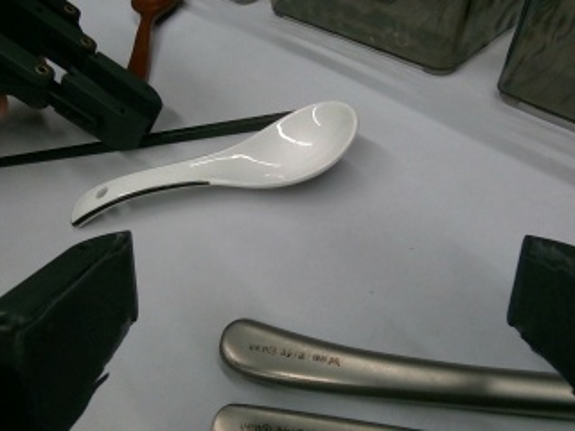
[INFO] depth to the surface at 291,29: 26 cm.
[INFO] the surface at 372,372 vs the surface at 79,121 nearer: The surface at 372,372.
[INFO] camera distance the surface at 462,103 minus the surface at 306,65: -4 cm.
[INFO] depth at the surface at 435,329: 13 cm.
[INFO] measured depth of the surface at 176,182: 17 cm.
